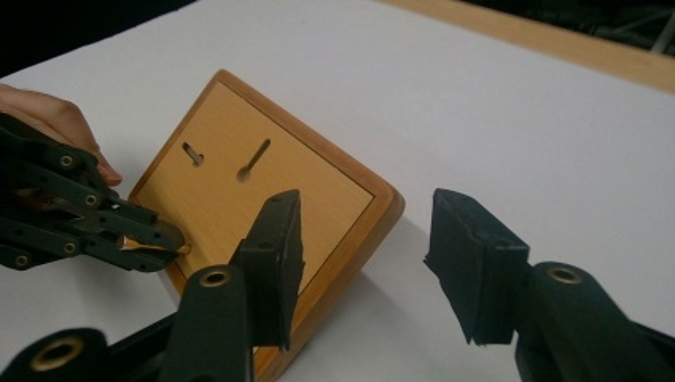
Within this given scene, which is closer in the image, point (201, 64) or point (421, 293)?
point (421, 293)

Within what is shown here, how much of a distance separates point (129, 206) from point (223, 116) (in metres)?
0.078

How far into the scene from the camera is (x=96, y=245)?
0.599 feet

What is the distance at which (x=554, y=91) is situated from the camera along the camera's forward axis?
0.309 meters

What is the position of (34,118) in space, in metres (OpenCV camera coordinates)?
(-0.157, -0.038, 0.179)

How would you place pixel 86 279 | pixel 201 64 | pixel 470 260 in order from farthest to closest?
pixel 201 64 > pixel 86 279 > pixel 470 260

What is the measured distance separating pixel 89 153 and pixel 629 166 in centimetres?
34.4

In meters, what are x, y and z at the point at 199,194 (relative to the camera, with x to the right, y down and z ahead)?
(-0.086, 0.003, 0.217)

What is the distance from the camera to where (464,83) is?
329 millimetres

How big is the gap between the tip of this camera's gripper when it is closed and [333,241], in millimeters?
55

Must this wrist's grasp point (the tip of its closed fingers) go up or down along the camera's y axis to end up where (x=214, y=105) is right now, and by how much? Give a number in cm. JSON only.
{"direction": "up", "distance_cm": 6.4}

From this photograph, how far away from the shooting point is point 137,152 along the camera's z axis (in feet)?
1.023

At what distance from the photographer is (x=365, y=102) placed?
32.5cm

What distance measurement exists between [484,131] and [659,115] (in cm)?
13.8

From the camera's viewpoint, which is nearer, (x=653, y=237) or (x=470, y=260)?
(x=470, y=260)

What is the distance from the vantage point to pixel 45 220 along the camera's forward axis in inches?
7.16

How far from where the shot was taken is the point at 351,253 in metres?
0.158

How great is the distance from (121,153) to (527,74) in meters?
0.386

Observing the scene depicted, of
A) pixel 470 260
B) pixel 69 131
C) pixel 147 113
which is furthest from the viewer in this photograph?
pixel 147 113

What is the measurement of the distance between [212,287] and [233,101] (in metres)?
0.182

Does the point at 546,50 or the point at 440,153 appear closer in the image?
the point at 440,153

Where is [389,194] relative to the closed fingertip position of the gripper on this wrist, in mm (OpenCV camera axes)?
(15, -5, 44)

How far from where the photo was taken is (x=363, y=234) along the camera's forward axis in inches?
6.19

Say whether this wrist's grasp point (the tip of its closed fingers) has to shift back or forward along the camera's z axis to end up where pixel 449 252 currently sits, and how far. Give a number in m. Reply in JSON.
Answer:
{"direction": "back", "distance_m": 0.024}

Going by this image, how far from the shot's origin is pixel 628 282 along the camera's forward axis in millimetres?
192

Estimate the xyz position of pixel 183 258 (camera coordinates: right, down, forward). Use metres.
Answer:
(-0.093, 0.041, 0.209)

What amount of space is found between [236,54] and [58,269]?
28.7 centimetres
